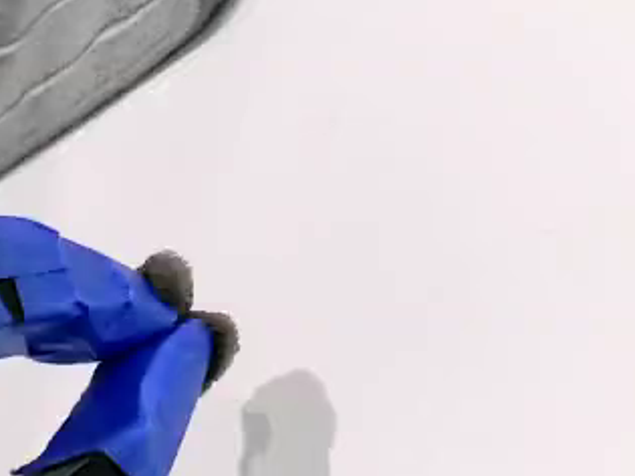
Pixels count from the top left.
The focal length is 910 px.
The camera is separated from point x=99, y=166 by 22.5cm.
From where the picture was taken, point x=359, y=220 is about 16.3cm away.
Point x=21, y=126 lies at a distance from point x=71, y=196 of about 4.4cm.
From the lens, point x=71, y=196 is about 23.1cm away.
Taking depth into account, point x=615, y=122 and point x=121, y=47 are 13.7cm apart.
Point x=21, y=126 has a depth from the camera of 26.1cm.
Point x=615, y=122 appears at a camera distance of 13.5cm.
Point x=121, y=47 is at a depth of 23.1cm.
